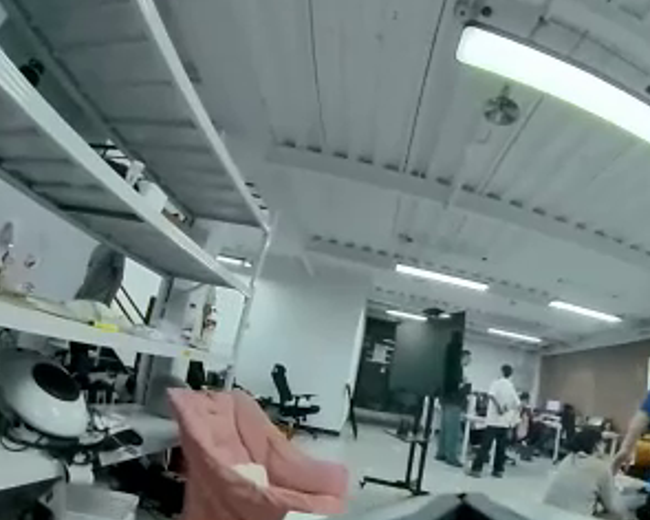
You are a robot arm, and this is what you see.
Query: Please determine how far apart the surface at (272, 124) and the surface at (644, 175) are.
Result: ~3.05 m
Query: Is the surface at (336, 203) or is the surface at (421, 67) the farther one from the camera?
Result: the surface at (336, 203)
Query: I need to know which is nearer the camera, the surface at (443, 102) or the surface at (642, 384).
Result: the surface at (443, 102)
